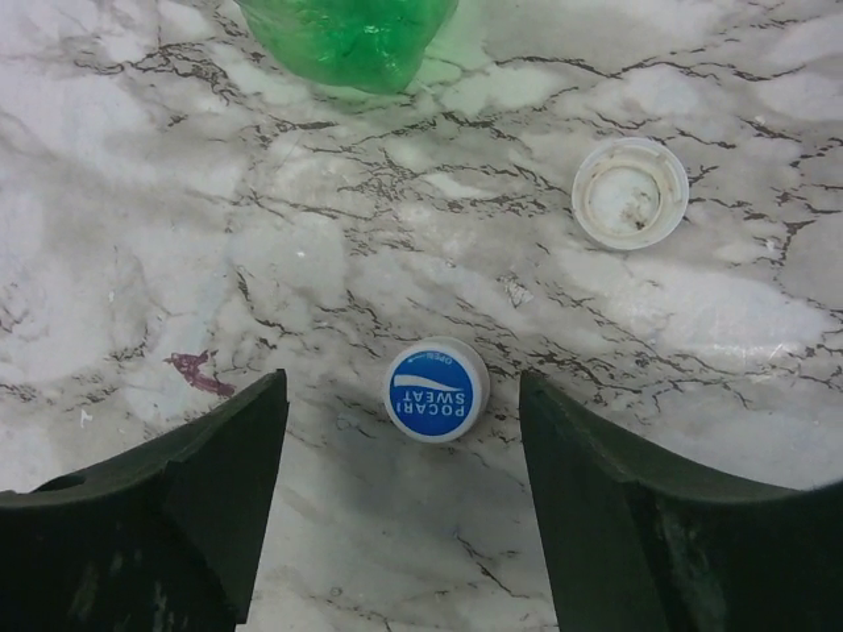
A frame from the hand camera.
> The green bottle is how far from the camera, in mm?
138 millimeters or so.
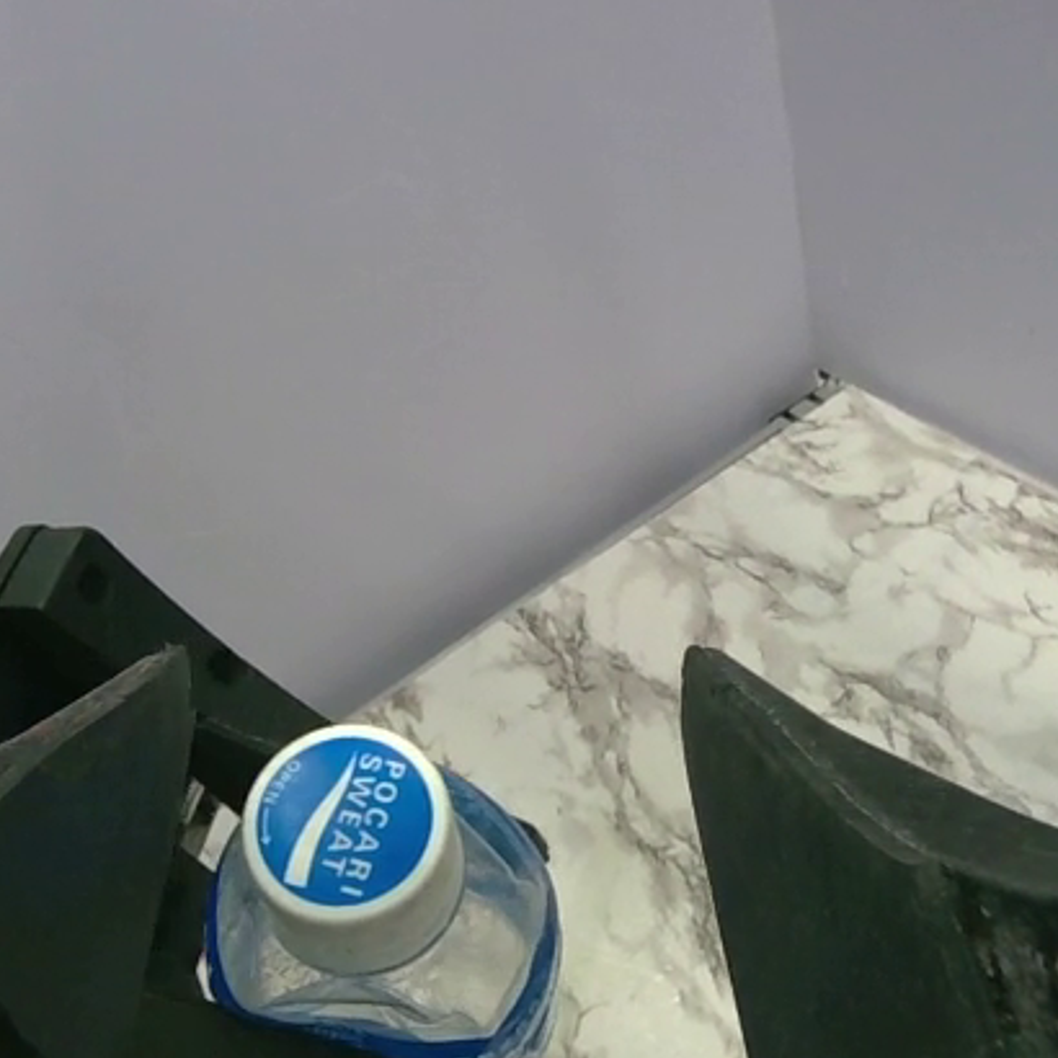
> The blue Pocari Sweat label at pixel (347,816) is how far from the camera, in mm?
140 millimeters or so.
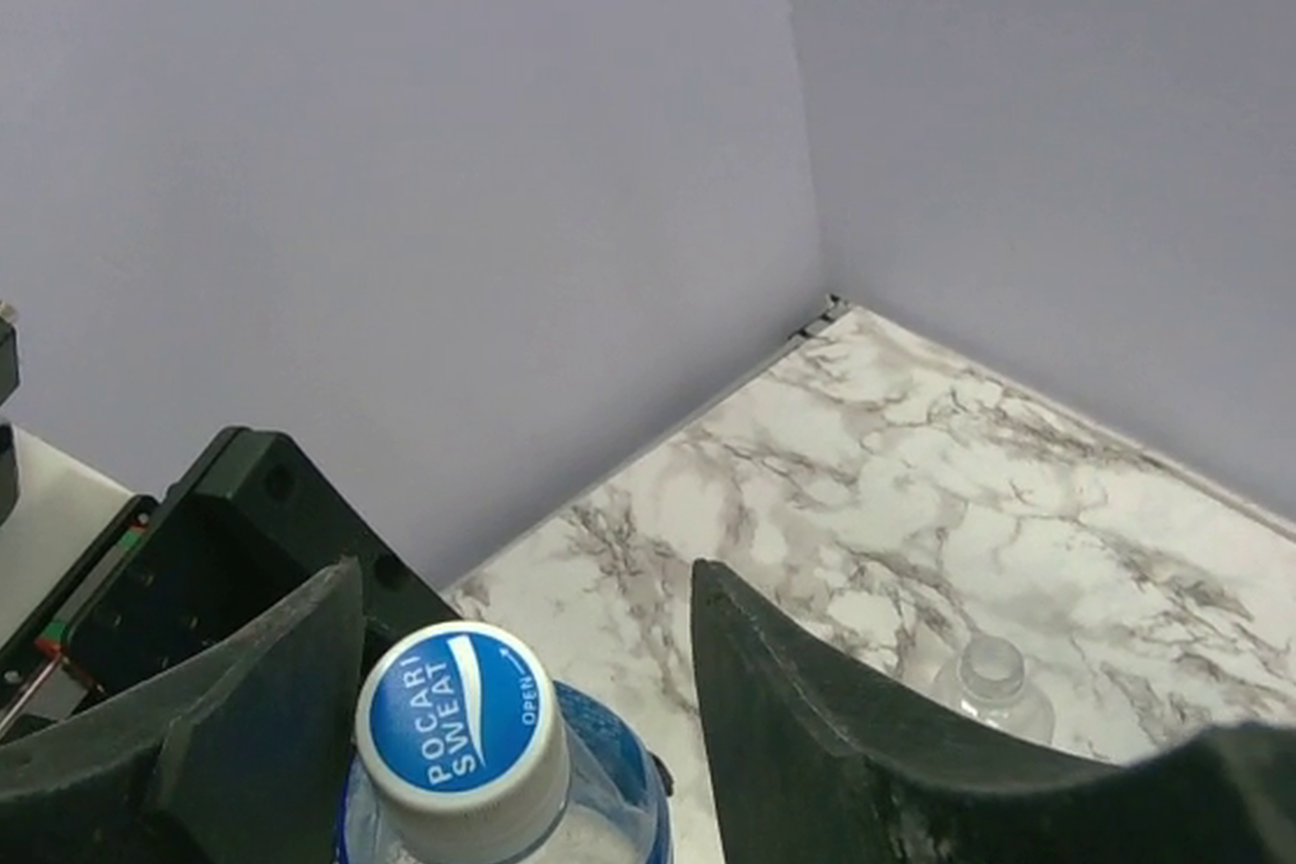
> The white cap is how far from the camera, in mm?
127 millimeters or so.
